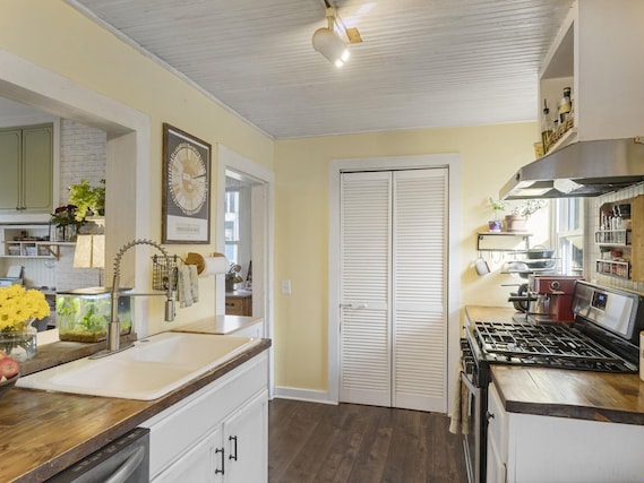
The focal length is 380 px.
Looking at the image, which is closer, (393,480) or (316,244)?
(393,480)

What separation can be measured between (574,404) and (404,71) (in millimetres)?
1850

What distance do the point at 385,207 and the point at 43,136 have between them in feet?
10.6

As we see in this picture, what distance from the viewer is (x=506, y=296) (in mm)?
3044

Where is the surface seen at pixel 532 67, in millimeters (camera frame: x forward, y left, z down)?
(2132, -1201, -994)

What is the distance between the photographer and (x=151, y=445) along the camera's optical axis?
3.84 feet

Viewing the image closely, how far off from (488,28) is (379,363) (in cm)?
262

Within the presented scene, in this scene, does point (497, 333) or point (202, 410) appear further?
point (497, 333)

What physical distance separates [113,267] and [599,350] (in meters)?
2.31

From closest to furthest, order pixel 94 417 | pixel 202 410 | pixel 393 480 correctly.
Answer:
1. pixel 94 417
2. pixel 202 410
3. pixel 393 480

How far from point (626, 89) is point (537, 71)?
2.79 feet

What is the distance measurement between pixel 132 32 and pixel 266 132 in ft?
5.39

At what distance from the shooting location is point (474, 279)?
122 inches

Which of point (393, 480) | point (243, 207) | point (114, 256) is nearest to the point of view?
point (114, 256)

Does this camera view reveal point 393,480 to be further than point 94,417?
Yes

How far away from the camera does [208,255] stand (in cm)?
256

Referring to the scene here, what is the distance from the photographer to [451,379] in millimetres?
3152

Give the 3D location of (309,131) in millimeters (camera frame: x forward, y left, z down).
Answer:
(3393, 109, -979)

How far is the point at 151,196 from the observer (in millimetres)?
2017

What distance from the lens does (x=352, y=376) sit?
3409 mm

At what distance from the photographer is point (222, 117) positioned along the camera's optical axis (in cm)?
275

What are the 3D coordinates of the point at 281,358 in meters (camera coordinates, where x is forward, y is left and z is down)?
(3.61, 0.38, 1.10)

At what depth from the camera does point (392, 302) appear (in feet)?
10.9
